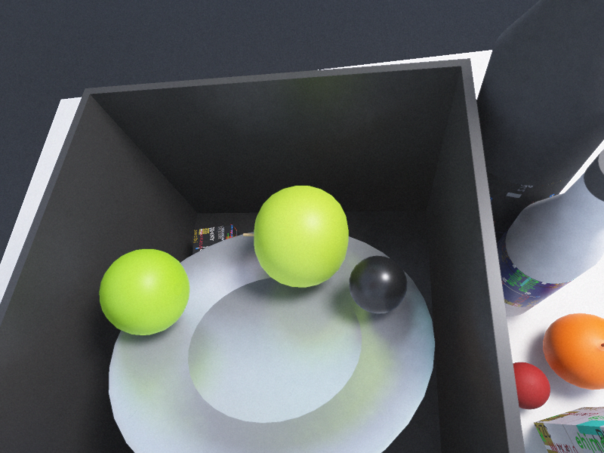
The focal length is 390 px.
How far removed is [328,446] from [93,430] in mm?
217

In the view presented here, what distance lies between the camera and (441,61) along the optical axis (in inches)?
10.77

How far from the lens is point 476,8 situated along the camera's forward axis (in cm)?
161.7

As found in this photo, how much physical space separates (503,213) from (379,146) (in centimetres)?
12.0

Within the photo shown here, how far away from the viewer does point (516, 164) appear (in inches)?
10.94

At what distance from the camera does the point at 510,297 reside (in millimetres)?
353

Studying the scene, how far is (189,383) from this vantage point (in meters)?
0.275

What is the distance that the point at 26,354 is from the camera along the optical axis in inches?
10.35

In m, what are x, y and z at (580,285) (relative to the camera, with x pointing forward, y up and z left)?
(0.403, -0.060, -0.284)

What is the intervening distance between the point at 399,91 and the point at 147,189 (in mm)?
262

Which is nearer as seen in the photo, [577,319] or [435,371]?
[577,319]

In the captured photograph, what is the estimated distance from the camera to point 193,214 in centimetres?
50.4

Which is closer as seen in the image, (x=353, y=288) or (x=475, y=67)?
(x=353, y=288)

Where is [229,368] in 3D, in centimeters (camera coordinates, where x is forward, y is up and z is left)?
(28.3, -10.2, 5.2)

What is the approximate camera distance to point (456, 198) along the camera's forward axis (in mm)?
287

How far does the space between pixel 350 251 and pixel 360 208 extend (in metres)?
0.129

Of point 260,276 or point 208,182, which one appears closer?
point 260,276
